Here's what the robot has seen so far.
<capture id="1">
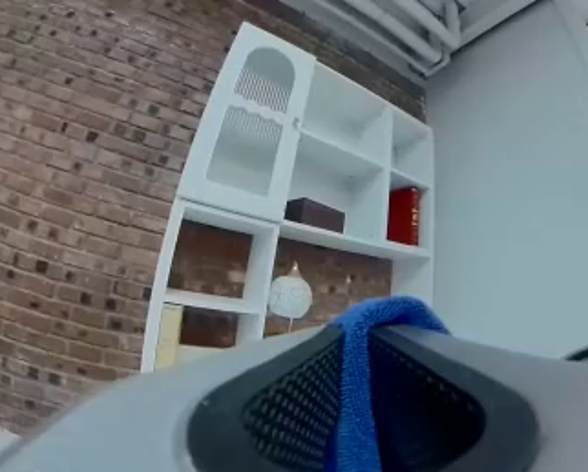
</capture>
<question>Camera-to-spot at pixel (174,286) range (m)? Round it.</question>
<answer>Roughly 0.98 m from the viewpoint.</answer>
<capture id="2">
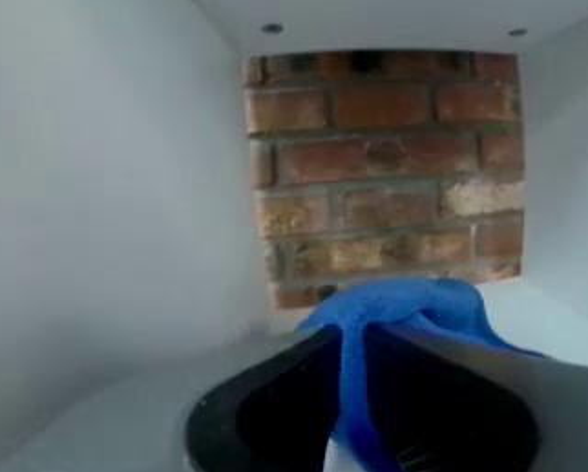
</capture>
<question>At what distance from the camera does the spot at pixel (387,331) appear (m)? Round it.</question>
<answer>It's 0.09 m away.</answer>
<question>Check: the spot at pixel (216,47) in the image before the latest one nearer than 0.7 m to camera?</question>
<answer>no</answer>
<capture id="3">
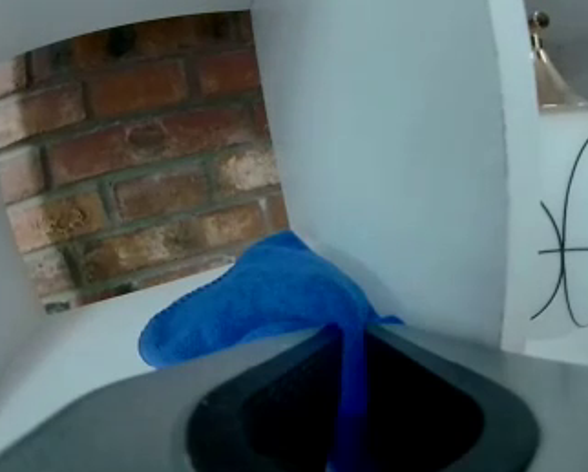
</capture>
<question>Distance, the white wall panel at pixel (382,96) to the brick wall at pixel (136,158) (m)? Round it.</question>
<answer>Close to 0.30 m.</answer>
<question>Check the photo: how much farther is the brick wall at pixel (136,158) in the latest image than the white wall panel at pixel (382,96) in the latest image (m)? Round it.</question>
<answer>0.21 m more distance.</answer>
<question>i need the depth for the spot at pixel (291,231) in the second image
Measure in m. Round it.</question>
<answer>The camera is 0.33 m from the spot at pixel (291,231) in the second image.</answer>
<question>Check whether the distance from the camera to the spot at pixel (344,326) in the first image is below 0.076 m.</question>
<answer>no</answer>
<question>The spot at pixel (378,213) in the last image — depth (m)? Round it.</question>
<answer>I'd estimate 0.11 m.</answer>
